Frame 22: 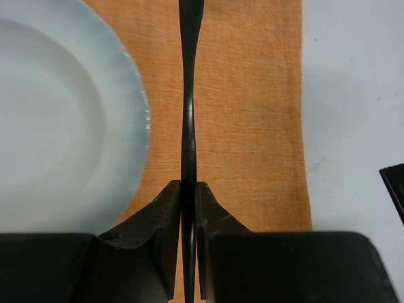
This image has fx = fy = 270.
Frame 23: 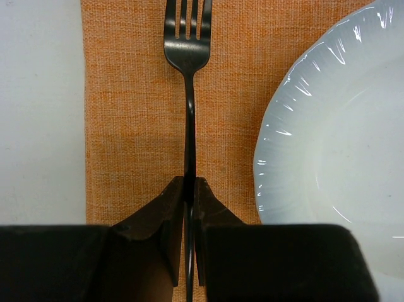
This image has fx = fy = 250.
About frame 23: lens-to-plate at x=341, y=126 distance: 14cm.
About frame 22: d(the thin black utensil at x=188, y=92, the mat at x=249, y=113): 12cm.
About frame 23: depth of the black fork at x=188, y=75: 15cm.
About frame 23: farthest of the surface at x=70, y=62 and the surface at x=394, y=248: The surface at x=70, y=62.
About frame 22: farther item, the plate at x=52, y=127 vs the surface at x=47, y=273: The plate at x=52, y=127.
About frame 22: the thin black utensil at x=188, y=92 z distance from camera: 14cm.
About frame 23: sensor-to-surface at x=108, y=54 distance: 16cm.
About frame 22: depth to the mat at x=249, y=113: 25cm.
